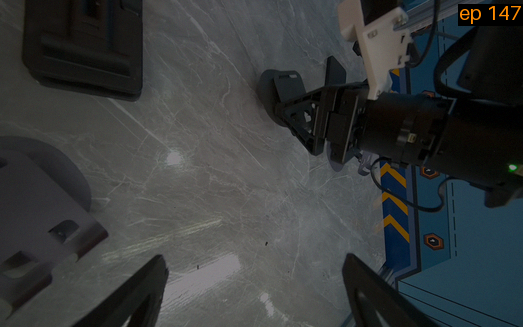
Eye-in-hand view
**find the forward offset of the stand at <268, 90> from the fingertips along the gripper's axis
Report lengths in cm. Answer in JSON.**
{"value_cm": 19.1}

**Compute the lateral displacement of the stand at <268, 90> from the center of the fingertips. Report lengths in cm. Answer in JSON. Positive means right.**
{"right_cm": 1.7}

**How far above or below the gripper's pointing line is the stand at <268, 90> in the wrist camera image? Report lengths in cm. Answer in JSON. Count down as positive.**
{"down_cm": -5.6}

